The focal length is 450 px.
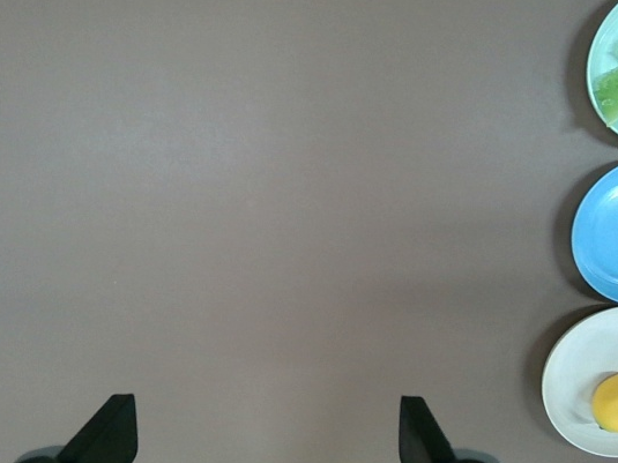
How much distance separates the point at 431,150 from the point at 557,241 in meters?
0.216

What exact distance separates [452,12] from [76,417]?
0.795 meters

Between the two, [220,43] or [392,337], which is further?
[392,337]

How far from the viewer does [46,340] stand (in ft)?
2.156

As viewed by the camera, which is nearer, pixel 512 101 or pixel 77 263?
pixel 512 101

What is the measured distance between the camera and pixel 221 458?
67.6 cm

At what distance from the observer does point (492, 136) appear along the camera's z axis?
60.6 centimetres

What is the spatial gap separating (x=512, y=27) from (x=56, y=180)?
649mm

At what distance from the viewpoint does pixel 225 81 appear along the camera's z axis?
604mm

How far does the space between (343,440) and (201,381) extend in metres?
0.234

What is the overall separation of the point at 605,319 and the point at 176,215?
613 mm

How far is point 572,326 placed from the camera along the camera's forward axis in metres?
0.638

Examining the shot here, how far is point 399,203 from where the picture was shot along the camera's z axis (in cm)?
62.0

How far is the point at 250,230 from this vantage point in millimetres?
628

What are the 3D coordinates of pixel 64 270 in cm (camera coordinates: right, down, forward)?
(-36.0, 5.8, 64.3)

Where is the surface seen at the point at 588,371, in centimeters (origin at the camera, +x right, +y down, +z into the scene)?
(39.7, 19.9, 63.4)

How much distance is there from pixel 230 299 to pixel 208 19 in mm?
381

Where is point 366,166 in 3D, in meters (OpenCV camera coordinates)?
(0.078, -0.087, 0.614)

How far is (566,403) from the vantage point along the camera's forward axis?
63.9 centimetres

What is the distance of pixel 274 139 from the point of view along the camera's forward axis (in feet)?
2.006

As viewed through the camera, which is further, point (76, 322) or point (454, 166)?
point (76, 322)
